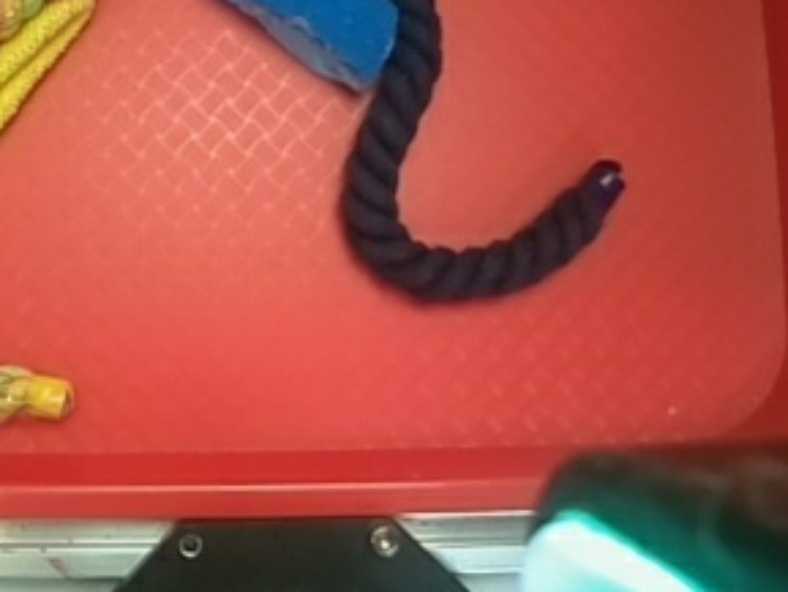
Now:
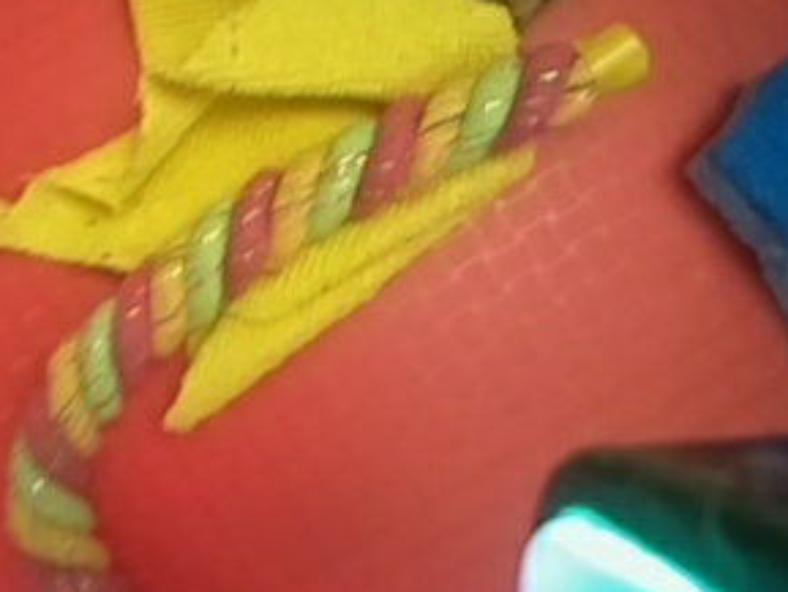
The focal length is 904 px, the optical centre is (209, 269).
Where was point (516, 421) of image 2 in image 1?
[131, 167]
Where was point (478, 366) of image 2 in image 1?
[97, 139]
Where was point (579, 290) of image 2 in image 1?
[150, 74]
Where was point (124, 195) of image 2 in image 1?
out of view
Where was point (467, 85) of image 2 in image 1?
out of view
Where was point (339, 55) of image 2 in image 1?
out of view
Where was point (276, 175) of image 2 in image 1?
out of view
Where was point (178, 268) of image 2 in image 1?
out of view
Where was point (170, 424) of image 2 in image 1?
out of view
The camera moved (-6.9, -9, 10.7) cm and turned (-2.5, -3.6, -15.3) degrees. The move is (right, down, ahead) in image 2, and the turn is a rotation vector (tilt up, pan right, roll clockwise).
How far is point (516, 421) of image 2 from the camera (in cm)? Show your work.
Match in image 1: (131, 167)
Lens distortion: small
With the camera's turn undone = (131, 167) rotated by (2.5, 3.6, 15.3) degrees = (222, 118)
Shift in y = 118 − 421 = -303 px
Pixels from centre = 118 − 269 = -151 px
Depth = (focal length × move down − pixels from centre × move ahead) ÷ shift = (904 × (-9) − (-151) × 10.7) ÷ (-303) = (-8136 − (-1615.7)) ÷ (-303) = -6520.3 ÷ (-303) = 21.5 cm
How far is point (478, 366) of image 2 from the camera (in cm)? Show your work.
Match in image 1: (97, 139)
Lens distortion: small
With the camera's turn undone = (97, 139) rotated by (2.5, 3.6, 15.3) degrees = (197, 82)
Shift in y = 82 − 366 = -284 px
Pixels from centre = 82 − 269 = -187 px
Depth = (focal length × move down − pixels from centre × move ahead) ÷ shift = (904 × (-9) − (-187) × 10.7) ÷ (-284) = (-8136 − (-2000.9)) ÷ (-284) = -6135.1 ÷ (-284) = 21.6 cm
